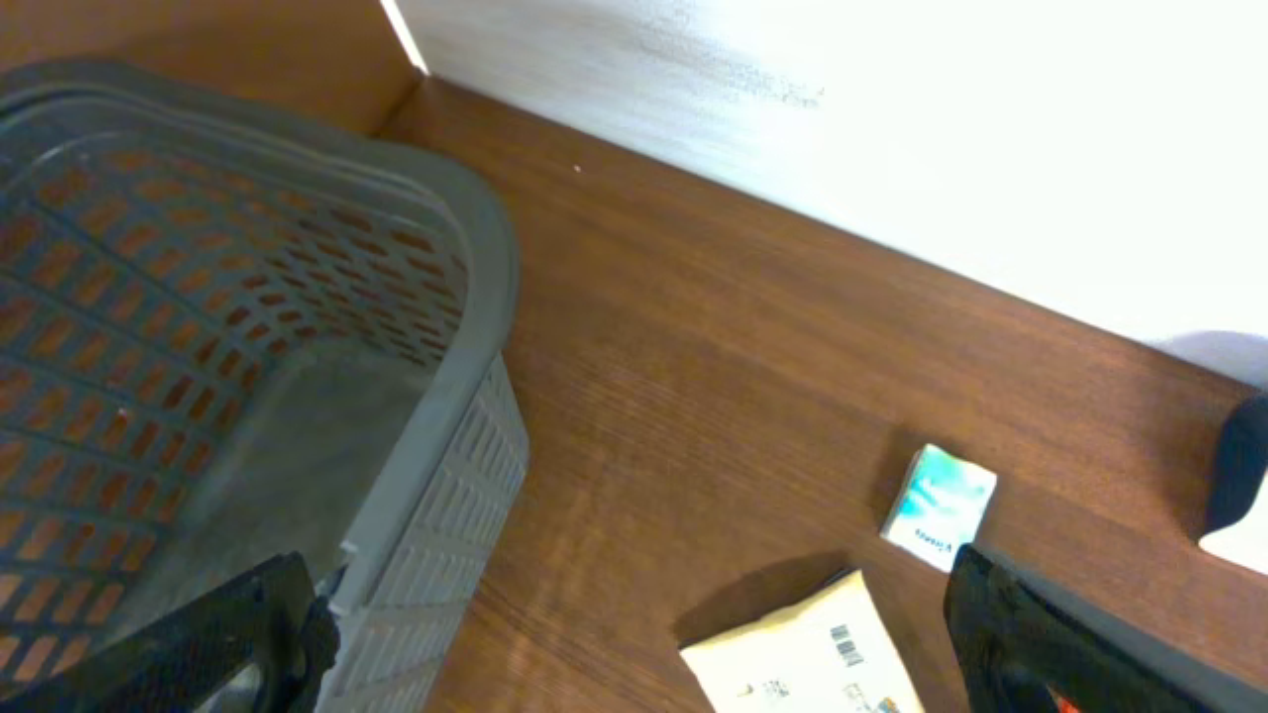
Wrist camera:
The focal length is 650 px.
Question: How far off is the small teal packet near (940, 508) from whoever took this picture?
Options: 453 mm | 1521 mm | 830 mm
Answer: 453 mm

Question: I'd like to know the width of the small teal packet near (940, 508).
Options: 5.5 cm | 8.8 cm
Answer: 5.5 cm

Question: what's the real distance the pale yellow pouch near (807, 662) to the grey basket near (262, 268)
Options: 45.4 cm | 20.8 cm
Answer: 45.4 cm

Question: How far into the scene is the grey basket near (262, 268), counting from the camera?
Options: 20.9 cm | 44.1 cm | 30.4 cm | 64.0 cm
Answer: 44.1 cm

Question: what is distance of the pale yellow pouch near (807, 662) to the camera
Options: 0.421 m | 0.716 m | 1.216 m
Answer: 0.421 m

